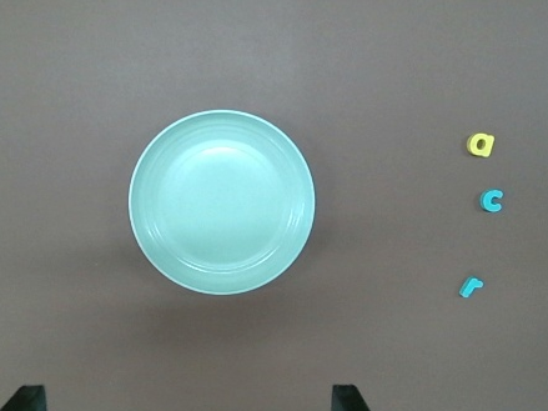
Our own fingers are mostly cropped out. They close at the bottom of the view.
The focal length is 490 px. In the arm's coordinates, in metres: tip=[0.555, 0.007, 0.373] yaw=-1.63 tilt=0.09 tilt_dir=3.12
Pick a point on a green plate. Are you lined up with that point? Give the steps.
Green plate: at (221, 194)
Where the gripper would land: (210, 210)
Offset right in the image ≈ 0.013 m
Offset up in the image ≈ 0.018 m
Image right, in the arm's axes = (cos(yaw), sin(yaw)) = (cos(-1.63), sin(-1.63)) = (-0.059, -0.998)
Image up, in the arm's axes = (-sin(yaw), cos(yaw)) = (0.998, -0.059)
Move = offset right · image right + offset up · image up = 0.013 · (-0.059, -0.998) + 0.018 · (0.998, -0.059) = (0.017, -0.014) m
Target = tip + move = (0.555, 0.007) + (0.017, -0.014) = (0.572, -0.007) m
Distance to move = √(0.017² + (-0.014)²) = 0.022 m
Lined up (within 0.02 m)? 0.022 ≥ 0.02, so no
